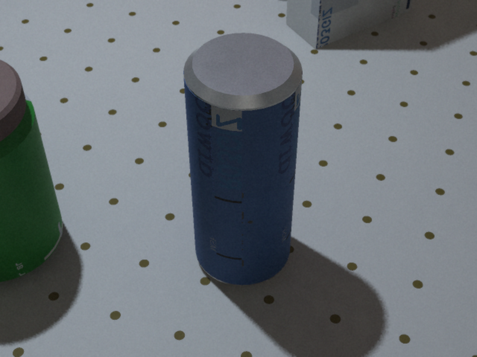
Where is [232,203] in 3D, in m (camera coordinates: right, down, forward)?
(-0.003, 0.012, 0.371)

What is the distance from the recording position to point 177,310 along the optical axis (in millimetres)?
413

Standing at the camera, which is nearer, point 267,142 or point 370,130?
point 267,142

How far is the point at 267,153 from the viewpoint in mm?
350

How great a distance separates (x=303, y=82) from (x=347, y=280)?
0.17m

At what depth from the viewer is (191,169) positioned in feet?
1.24

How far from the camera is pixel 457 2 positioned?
61.4 cm

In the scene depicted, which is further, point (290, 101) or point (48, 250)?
point (48, 250)

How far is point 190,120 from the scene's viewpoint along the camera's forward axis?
35.3cm

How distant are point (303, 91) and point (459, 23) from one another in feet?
0.48

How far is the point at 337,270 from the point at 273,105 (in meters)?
0.14

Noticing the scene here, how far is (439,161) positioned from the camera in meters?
0.49

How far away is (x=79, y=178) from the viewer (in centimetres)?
48.0

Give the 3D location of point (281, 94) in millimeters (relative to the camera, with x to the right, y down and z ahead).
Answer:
(18, -36, 332)

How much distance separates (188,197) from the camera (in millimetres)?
469

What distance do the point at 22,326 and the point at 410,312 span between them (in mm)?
204

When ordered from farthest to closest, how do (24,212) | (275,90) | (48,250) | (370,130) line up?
(370,130) → (48,250) → (24,212) → (275,90)

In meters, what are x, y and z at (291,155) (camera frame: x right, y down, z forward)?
(0.025, -0.011, 0.365)

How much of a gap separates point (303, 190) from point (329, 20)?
0.15 meters

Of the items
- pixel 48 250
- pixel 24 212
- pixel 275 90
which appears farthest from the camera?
pixel 48 250

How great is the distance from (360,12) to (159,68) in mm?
153

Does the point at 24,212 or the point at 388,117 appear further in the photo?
the point at 388,117

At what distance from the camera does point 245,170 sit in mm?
355
